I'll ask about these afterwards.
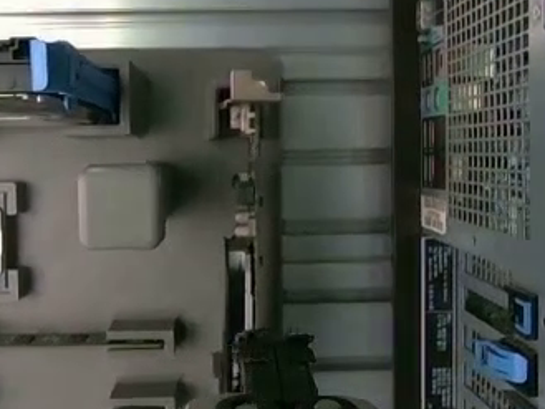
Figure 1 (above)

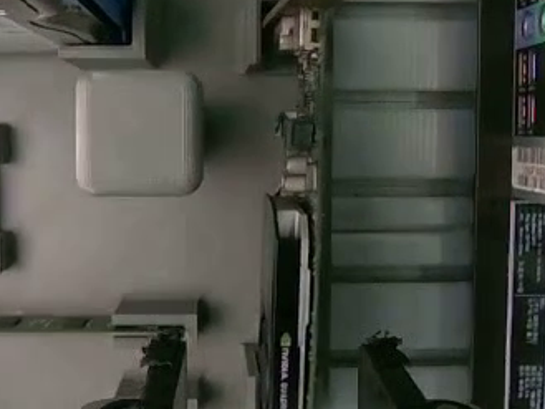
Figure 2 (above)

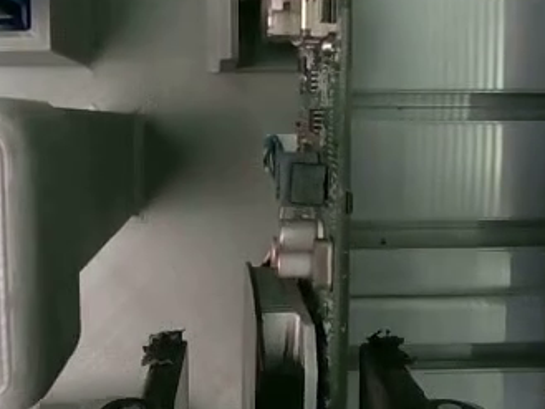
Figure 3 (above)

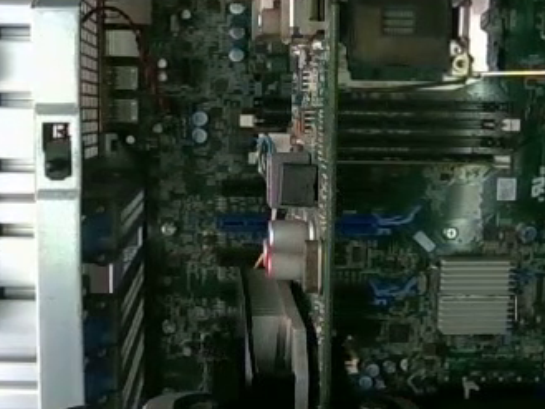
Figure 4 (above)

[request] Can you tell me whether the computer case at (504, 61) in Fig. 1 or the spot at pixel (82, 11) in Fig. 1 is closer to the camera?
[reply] The computer case at (504, 61) in Fig. 1 sits closer.
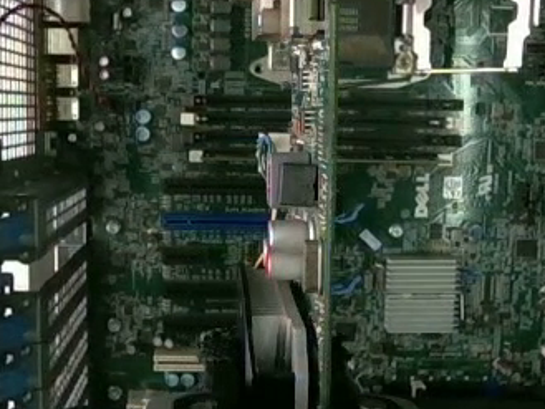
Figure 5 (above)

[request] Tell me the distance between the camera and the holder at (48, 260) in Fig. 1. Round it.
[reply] 36 cm, roughly.
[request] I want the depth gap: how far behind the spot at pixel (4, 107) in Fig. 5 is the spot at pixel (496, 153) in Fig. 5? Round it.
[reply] It's 11 cm farther away.
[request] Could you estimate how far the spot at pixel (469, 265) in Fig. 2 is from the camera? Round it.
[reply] 30 cm from the camera.
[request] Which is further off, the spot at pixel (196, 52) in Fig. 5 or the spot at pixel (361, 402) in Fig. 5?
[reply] The spot at pixel (196, 52) in Fig. 5 is deeper.
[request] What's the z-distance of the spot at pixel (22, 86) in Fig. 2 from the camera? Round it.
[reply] Around 28 cm.
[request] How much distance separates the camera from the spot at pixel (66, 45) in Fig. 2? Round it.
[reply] 24 cm.
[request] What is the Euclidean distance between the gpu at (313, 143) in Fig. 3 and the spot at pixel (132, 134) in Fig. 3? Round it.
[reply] Just about 7 cm.
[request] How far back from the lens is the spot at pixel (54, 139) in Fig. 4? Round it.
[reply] Maybe 22 cm.
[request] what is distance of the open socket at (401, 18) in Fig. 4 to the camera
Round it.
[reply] It's roughly 37 cm from the lens.
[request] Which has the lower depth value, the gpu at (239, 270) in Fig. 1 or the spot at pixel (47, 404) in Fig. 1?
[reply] The gpu at (239, 270) in Fig. 1 is the nearer one.
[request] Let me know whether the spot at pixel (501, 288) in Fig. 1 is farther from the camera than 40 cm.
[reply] no
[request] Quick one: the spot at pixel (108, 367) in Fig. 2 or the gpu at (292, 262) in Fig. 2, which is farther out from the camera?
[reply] The spot at pixel (108, 367) in Fig. 2 is more distant.
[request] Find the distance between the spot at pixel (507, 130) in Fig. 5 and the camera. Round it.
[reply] The depth is 38 cm.
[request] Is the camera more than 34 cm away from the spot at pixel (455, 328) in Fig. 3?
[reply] no
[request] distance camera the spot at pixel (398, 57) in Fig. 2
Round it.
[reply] Estimated at 29 cm.
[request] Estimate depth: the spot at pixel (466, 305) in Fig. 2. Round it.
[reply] Depth: 31 cm.
